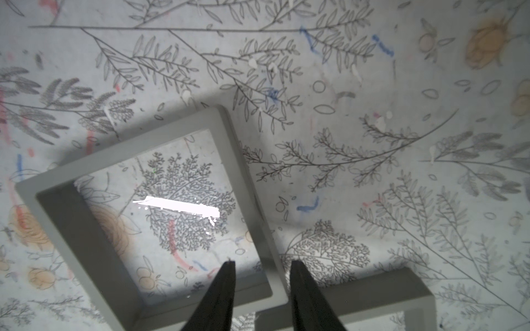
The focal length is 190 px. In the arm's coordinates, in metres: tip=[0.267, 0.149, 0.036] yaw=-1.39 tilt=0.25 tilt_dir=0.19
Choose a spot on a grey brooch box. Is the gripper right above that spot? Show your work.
Grey brooch box: pixel (58, 206)
Going straight down, the gripper lands at: (263, 260)
Offset right in the picture: about -0.111 m
Offset up in the picture: about 0.026 m
Picture right, in the arm's axes = (cos(yaw), sin(yaw)) = (cos(-1.39), sin(-1.39)) = (0.180, -0.984)
Picture up, in the arm's axes = (-sin(yaw), cos(yaw)) = (0.984, 0.180)
Move = offset right * picture right + offset up * picture up = -0.111 * (0.180, -0.984) + 0.026 * (0.984, 0.180) = (0.006, 0.114) m
New position = tip + move = (0.267, 0.149) + (0.006, 0.114) = (0.273, 0.263) m
Distance to move = sqrt(0.006^2 + 0.114^2) = 0.114 m
Lined up (within 0.02 m)? 0.114 >= 0.02, so no
